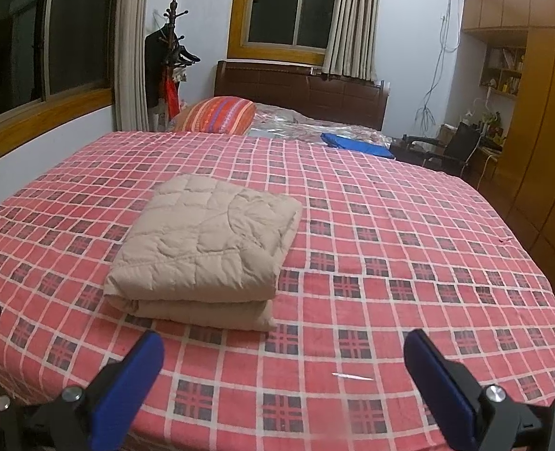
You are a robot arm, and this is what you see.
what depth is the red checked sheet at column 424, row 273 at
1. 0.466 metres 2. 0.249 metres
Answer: 1. 0.466 metres
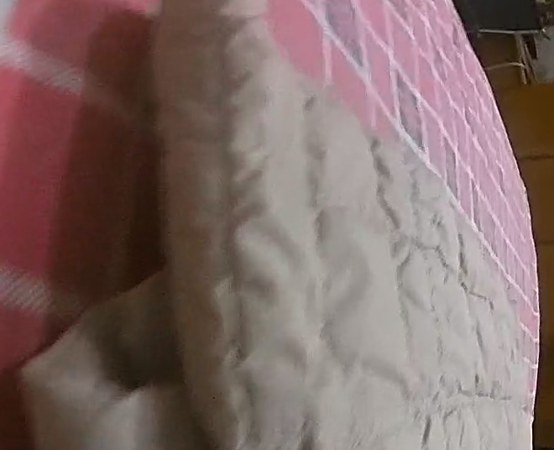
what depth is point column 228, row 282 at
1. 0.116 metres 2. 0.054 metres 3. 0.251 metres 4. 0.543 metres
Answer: 1. 0.116 metres
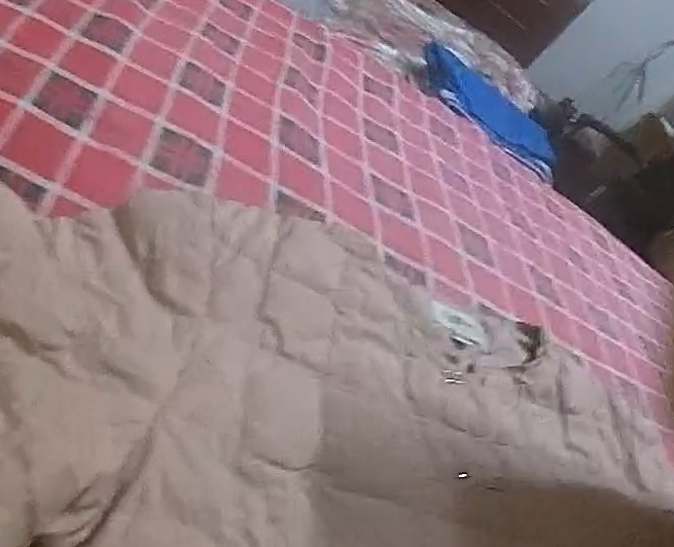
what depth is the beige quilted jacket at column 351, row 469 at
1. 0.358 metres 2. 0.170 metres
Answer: 1. 0.358 metres
